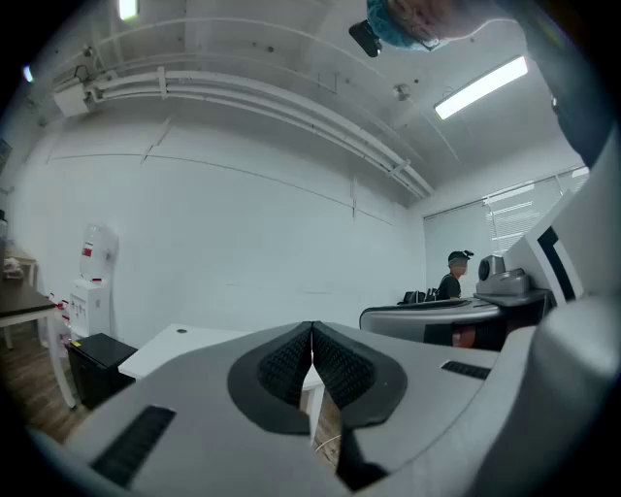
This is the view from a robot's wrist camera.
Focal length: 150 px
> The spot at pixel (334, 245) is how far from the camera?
~160.3 cm
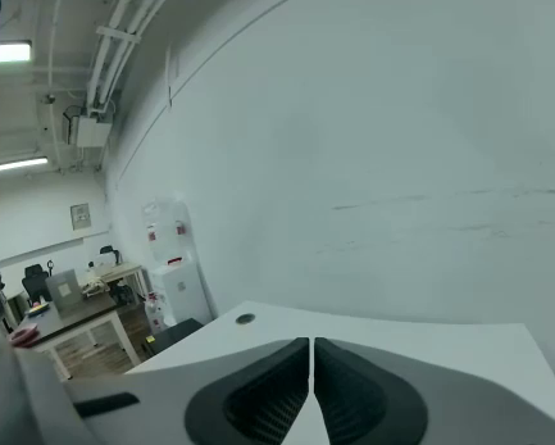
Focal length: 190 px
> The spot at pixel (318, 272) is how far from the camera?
~77.7 cm
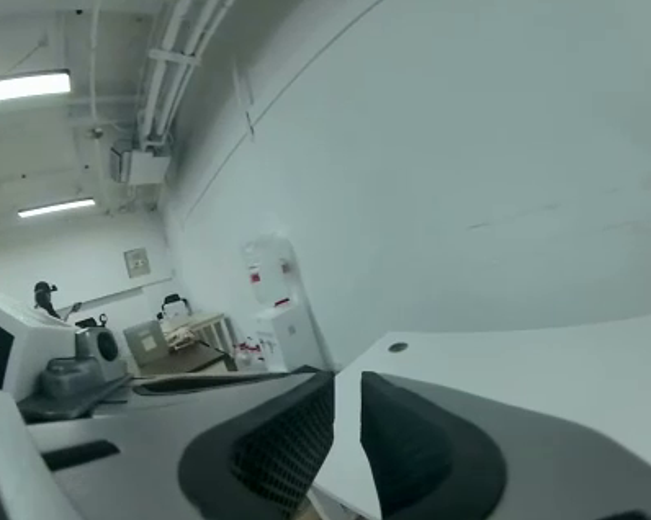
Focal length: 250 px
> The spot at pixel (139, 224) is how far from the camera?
~466.7 cm
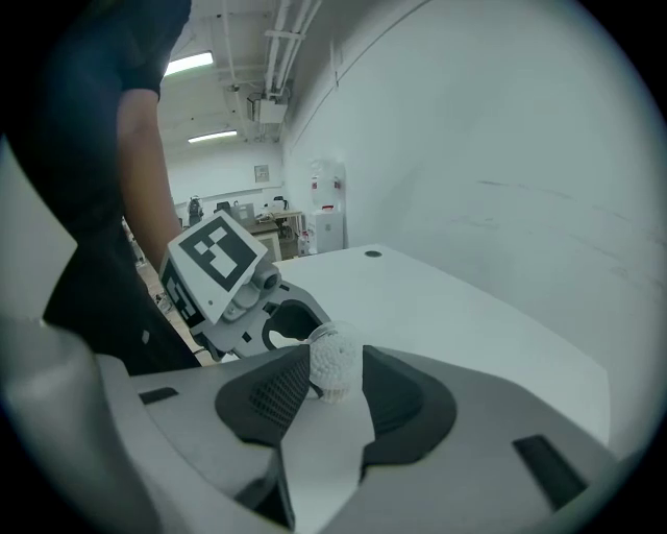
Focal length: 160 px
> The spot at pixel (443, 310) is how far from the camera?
~30.5 cm
